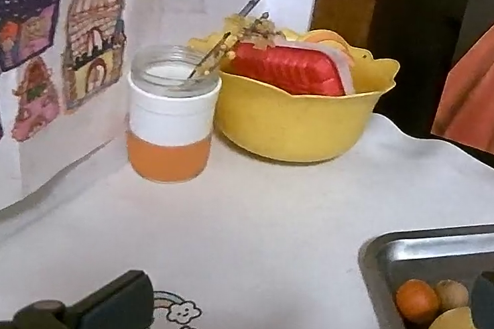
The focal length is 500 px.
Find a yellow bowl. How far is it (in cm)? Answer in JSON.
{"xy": [283, 127], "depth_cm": 45.8}
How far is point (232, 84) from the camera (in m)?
0.447
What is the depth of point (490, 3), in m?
0.730
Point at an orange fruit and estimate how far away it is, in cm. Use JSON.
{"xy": [417, 303], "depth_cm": 33.2}
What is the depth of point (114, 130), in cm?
42.6
